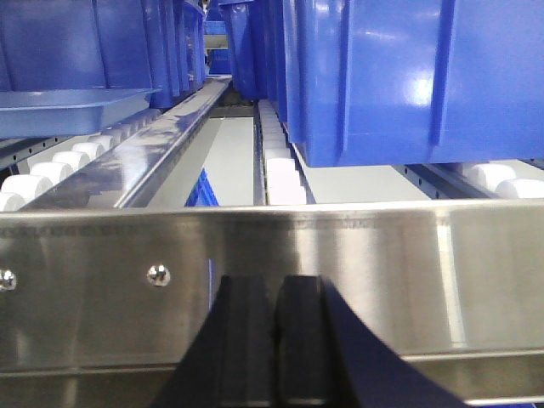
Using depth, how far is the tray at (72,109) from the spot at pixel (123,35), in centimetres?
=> Roughly 26.7 cm
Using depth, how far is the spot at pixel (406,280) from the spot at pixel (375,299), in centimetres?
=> Roughly 1.5 cm
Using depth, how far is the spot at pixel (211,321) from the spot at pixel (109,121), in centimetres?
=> Roughly 39.7 cm
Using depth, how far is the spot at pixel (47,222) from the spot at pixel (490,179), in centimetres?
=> Roughly 28.0 cm
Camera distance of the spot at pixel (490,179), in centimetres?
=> Roughly 30.2 cm
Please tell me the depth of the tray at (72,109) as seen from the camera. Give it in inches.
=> Roughly 14.8 in
